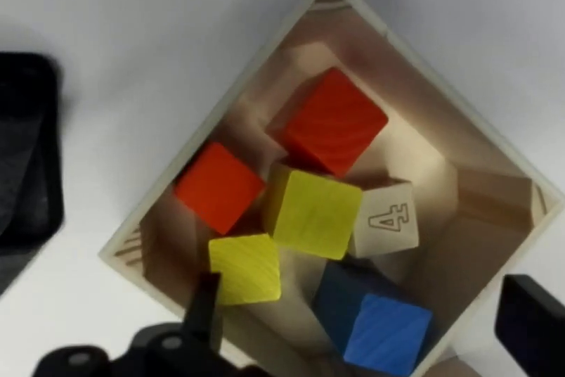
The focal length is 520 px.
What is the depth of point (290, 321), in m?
0.26
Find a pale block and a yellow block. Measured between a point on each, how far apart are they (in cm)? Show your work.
Pale block: at (386, 231), depth ≈ 23.5 cm
Yellow block: at (243, 254), depth ≈ 21.5 cm
Gap across the image ≈ 6.5 cm
Depth gap = 23.5 − 21.5 = 2.0 cm
Distance = √(gap across the image² + depth gap²) = √(6.5² + 2.0²) = 6.8 cm
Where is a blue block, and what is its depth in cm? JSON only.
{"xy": [374, 324], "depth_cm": 20.4}
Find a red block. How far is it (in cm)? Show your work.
Location: (218, 189)
Opposite edges: (196, 214), (240, 161)
Apparent size = √((240 − 196)² + (214 − 161)²) = 69 px
Actual size ≈ 2.9 cm
Distance from the camera = focal length × actual size ÷ apparent size = 520 × 2.9 ÷ 69 = 21.9 cm
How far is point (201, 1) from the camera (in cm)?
23.6
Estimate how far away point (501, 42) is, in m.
0.25
